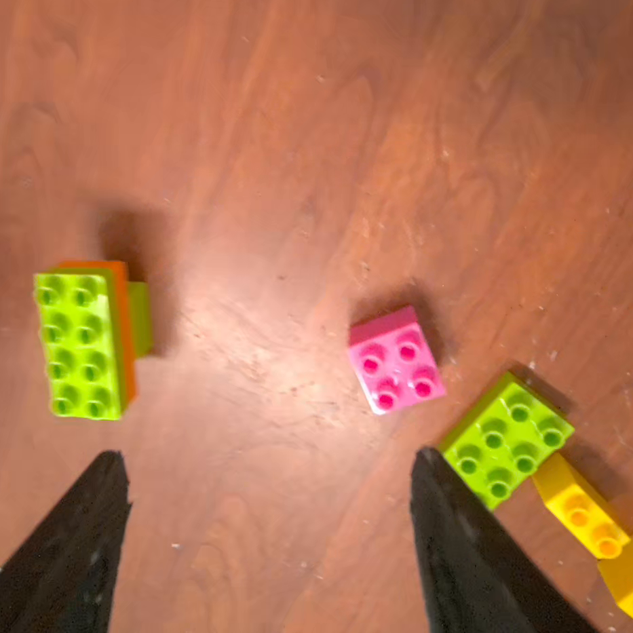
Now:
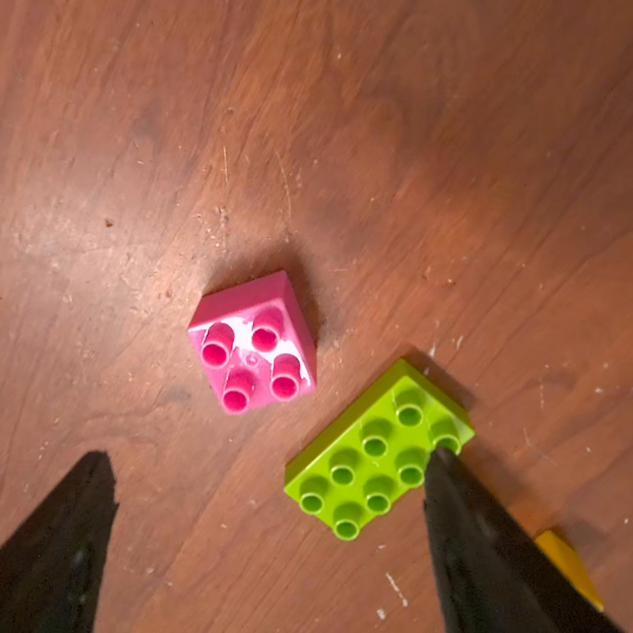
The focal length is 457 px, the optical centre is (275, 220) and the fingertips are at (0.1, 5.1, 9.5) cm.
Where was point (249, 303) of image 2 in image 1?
[393, 327]
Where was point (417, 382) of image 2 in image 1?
[523, 388]
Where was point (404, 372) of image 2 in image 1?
[511, 380]
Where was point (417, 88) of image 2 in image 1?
[504, 171]
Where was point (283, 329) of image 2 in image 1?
[420, 345]
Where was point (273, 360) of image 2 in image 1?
[414, 369]
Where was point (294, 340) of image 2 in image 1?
[429, 354]
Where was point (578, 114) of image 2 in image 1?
[626, 182]
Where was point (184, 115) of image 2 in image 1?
[336, 199]
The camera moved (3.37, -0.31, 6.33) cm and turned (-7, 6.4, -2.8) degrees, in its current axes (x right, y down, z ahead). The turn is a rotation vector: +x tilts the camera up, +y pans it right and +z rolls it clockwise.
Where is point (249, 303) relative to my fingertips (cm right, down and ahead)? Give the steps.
Match in image 1: (393, 327)
Lens distortion: small
Corrected for the turn = (393, 327) rotated by (7, -6.4, 2.8) degrees = (334, 272)
Parallax in x = 334 - 249 = 85 px
Pixels from centre = 334 - 275 = 59 px
Depth = (focal length * move right - pixels from centre * move ahead) / parallax = (457 * 3.37 - 59 * 6.33) / 85 = (1540.09 - 373.47) / 85 = 1166.62 / 85 = 13.7 cm
Right of the camera ~ -0.8 cm
Down from the camera ~ 2.3 cm
Offset = (right, down, depth) - fingertips = (-0.8, 2.3, 13.7) - (0.1, 5.1, 9.5) = (-0.9, -2.8, 4.2) cm
If I closed now, would that point be between the fingertips? no
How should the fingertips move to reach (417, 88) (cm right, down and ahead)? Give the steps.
Match in image 1: (504, 171)
Lens distortion: small, but non-square pixels can throw off triangulation
Depth by eye ~ 13.1 cm
Right of the camera ~ 4.1 cm
Down from the camera ~ -3.5 cm
Offset = (right, down, depth) - fingertips = (4.1, -3.5, 13.1) - (0.1, 5.1, 9.5) = (4.0, -8.6, 3.6) cm
If I closed now, would that point be between the fingertips? no
